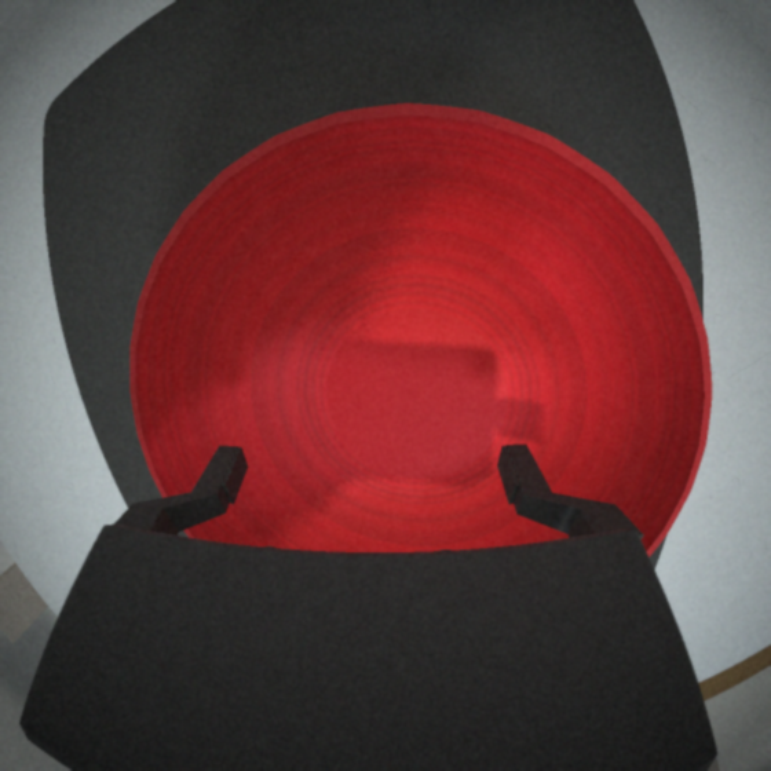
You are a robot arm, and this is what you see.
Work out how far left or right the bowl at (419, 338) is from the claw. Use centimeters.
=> To line the gripper up with the bowl at (419, 338), it needs to move 1.7 cm to the right.
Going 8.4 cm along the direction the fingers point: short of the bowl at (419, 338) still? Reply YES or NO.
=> NO.
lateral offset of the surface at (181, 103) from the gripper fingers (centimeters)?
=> The left/right displacement of the surface at (181, 103) relative to the tool tip is 9.3 cm to the left.
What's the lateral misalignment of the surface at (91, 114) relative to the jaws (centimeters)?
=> The left/right gap between the gripper fingers and the surface at (91, 114) measures 17.0 cm to the left.
